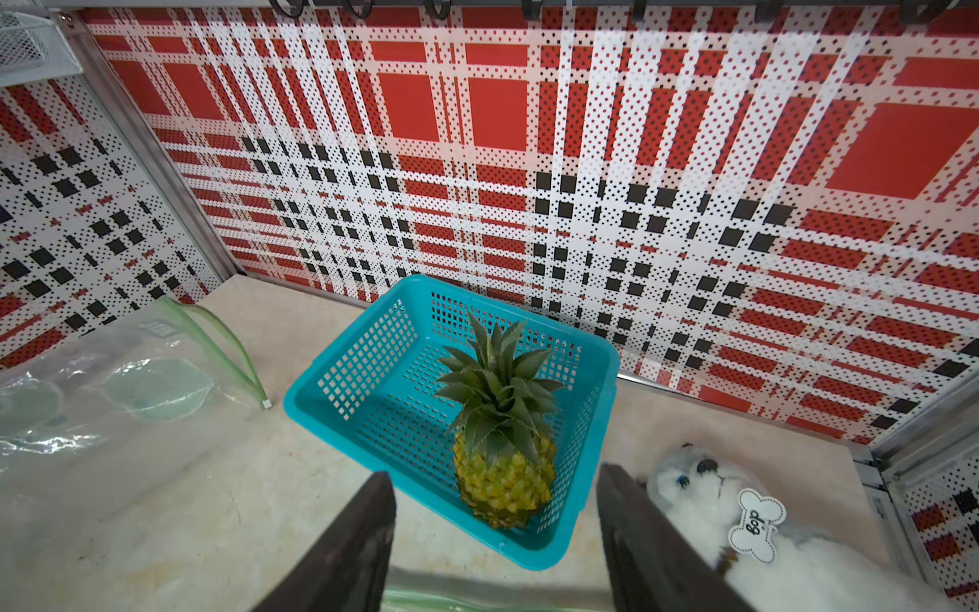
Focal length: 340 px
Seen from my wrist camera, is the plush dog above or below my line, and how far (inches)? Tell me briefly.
About 8.5 in down.

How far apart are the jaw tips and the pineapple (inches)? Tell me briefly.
roughly 8.4 in

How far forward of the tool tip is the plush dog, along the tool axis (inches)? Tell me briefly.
3.6 in or so.

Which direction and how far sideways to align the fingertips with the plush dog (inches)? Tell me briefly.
10.2 in to the right or so.

